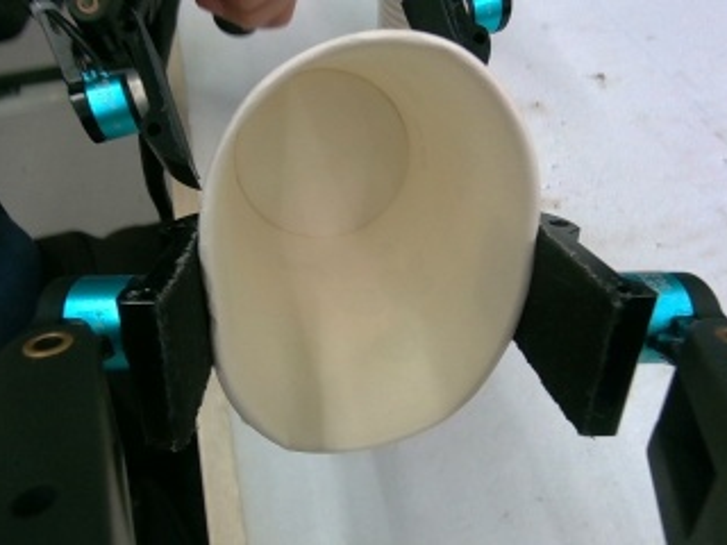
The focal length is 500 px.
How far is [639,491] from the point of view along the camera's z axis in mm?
194

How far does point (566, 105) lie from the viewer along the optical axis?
308mm

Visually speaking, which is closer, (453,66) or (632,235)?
(453,66)

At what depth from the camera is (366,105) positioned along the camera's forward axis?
130 mm

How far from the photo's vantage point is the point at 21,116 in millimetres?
1147

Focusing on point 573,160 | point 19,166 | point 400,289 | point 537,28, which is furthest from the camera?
point 19,166

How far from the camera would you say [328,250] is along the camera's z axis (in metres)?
0.15

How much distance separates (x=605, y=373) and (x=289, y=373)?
0.190 ft

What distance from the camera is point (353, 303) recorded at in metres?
0.13

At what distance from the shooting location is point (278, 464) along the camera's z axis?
19.7 centimetres

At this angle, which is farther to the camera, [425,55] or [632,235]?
[632,235]

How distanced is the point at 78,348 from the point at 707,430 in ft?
0.27

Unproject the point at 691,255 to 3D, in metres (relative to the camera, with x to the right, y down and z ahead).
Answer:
(0.158, -0.008, 0.250)

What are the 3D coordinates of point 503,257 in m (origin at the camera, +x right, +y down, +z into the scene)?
(0.028, -0.003, 0.102)

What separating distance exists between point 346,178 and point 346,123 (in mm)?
16

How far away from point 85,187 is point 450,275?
44.35 inches

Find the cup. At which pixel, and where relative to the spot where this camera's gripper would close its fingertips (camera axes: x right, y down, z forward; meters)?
(366,248), offset (0.001, -0.013, 0.032)

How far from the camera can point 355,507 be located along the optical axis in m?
0.19
